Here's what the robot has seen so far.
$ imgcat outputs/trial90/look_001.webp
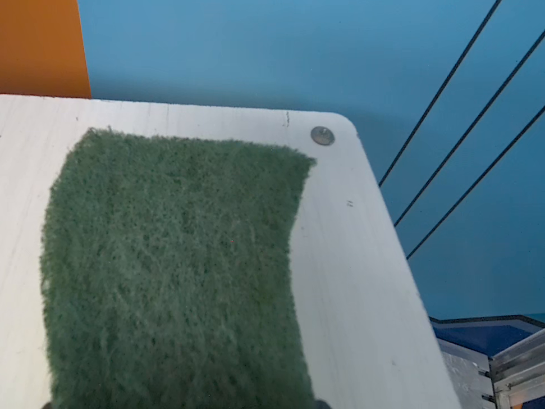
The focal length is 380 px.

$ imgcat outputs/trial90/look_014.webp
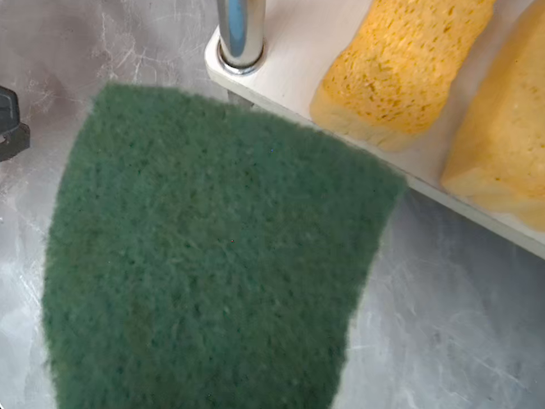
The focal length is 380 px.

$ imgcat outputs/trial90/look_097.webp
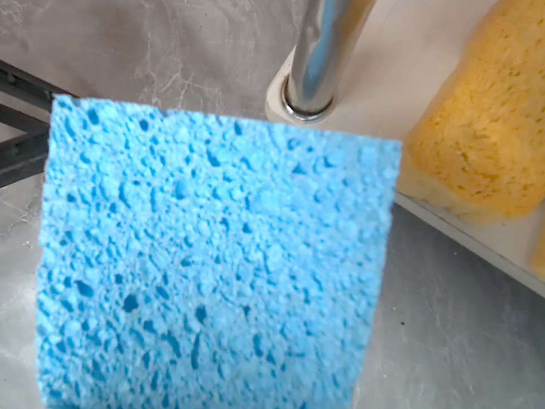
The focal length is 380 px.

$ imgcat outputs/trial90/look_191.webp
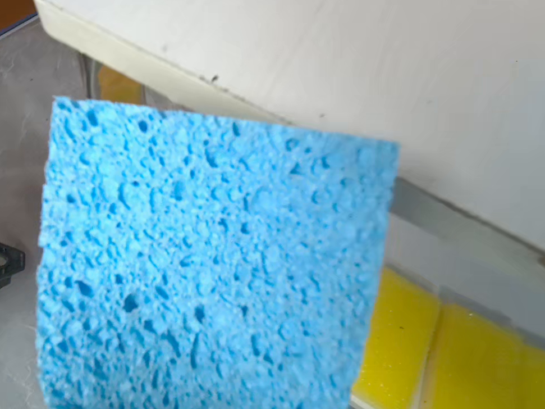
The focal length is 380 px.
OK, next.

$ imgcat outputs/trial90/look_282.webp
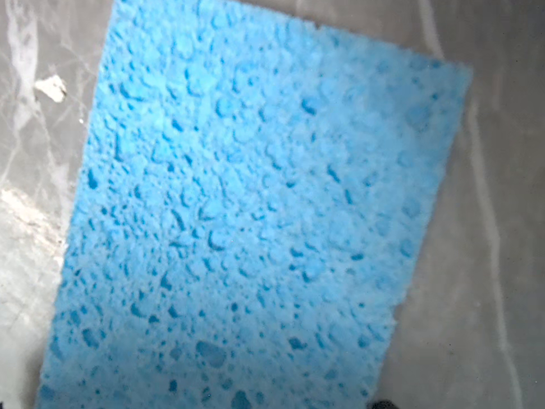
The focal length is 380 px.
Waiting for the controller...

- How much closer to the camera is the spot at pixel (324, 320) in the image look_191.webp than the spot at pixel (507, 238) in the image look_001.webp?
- 35.9 centimetres.
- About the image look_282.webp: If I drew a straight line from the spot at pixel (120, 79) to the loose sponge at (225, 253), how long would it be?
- 4.1 centimetres.
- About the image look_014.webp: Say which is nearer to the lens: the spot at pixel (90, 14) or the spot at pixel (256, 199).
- The spot at pixel (256, 199).
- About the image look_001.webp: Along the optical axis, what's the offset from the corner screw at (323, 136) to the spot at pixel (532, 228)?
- 21.7 centimetres.
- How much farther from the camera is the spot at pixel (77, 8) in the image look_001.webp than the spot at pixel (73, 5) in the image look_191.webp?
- 20.3 centimetres.
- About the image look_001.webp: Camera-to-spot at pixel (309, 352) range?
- 13.5 centimetres.
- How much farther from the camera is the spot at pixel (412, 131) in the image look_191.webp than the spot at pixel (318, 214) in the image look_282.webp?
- 4.4 centimetres.
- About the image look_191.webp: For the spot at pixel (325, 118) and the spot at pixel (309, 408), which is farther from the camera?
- The spot at pixel (325, 118).
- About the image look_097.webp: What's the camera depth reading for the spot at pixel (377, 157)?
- 8.3 centimetres.
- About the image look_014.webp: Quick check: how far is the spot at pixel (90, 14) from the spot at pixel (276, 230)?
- 31.2 centimetres.
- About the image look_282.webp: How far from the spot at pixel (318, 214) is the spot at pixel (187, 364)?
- 4.3 centimetres.
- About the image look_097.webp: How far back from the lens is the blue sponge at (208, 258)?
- 7.9 centimetres.
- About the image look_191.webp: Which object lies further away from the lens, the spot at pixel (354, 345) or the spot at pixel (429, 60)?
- The spot at pixel (429, 60).
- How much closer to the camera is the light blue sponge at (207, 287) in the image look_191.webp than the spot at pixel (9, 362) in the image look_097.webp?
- 17.1 centimetres.
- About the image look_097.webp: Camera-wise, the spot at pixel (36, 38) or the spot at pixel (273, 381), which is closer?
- The spot at pixel (273, 381).
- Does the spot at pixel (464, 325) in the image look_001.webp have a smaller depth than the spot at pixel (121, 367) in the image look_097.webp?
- No.
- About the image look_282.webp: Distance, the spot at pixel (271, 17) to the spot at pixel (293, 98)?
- 1.6 centimetres.
